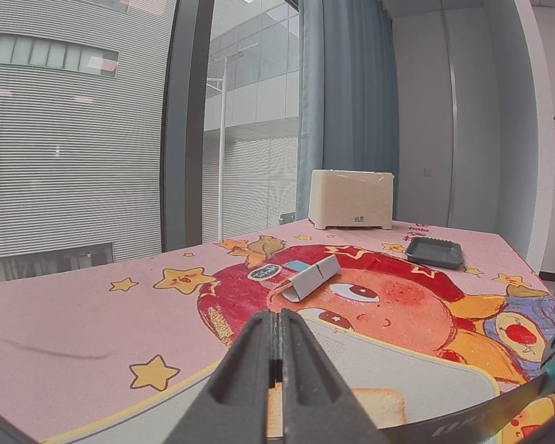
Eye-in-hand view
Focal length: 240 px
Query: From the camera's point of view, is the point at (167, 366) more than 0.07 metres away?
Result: yes
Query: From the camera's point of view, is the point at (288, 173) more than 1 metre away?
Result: yes
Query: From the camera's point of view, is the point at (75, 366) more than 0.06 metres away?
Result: yes
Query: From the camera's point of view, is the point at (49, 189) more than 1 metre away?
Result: no
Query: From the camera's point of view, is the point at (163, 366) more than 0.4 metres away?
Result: no
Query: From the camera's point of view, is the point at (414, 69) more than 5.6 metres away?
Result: no
